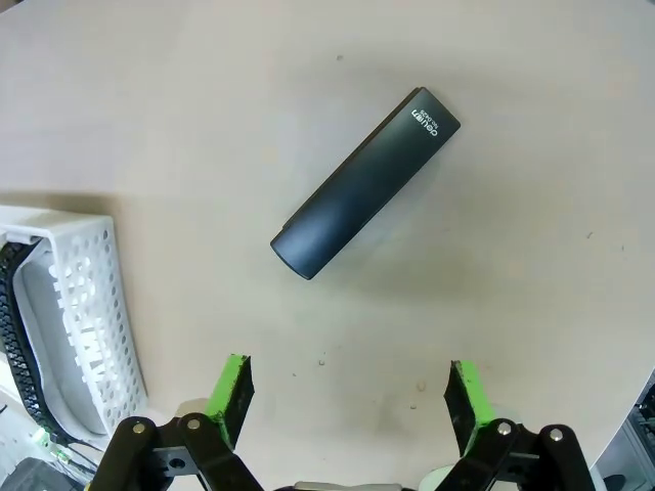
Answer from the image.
Of the black stapler near column 366, row 184 and the spot at column 244, row 397, the one nearer the lens is the spot at column 244, row 397.
The spot at column 411, row 357 sits 25.0 centimetres from the camera.
Measured from the camera, the spot at column 138, row 146 is 25.2 centimetres away.
Looking at the spot at column 590, row 198 and the spot at column 300, row 301, what sits nearer the lens is the spot at column 590, row 198.
By my estimate, the spot at column 499, row 181 is 19.6 centimetres from the camera.
The range from the camera to the spot at column 308, row 416 is 29.4 centimetres.
